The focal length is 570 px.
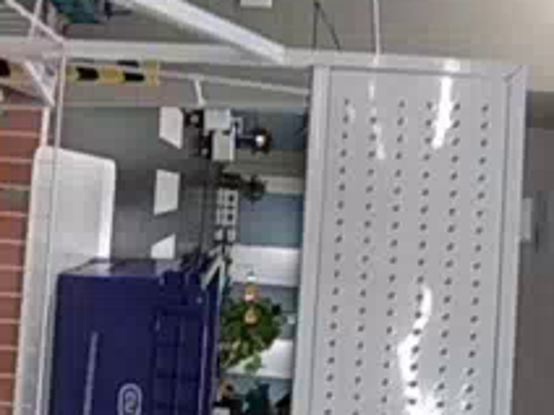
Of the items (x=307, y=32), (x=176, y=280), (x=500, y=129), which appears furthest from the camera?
(x=307, y=32)

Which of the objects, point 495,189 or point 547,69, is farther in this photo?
point 547,69

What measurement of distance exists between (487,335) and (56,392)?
3.086 ft

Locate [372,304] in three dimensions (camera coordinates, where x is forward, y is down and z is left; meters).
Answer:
(0.541, 0.087, -0.083)

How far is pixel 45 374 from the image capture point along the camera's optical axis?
46.03 inches

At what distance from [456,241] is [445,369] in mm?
115

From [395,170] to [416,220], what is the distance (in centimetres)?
4.8

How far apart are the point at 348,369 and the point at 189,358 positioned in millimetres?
688

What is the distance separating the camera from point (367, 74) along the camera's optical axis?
1.752ft

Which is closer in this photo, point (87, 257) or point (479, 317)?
point (479, 317)

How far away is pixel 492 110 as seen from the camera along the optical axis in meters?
0.537

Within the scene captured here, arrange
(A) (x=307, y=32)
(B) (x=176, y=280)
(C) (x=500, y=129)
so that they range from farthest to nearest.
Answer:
1. (A) (x=307, y=32)
2. (B) (x=176, y=280)
3. (C) (x=500, y=129)

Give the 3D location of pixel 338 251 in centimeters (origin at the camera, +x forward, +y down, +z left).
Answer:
(54.0, 4.0, -5.4)

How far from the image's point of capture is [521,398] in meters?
3.269

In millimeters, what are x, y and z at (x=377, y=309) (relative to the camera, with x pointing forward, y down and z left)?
(541, 91, -88)

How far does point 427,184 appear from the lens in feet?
1.766

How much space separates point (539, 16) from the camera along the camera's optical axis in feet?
7.270

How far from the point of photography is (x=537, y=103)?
94.62 inches

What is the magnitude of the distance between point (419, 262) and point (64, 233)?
881 millimetres

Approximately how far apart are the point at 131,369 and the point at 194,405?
5.83 inches

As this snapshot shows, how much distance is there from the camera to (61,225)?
3.871ft

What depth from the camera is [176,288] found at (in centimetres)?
115.5

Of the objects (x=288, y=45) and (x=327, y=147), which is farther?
(x=288, y=45)
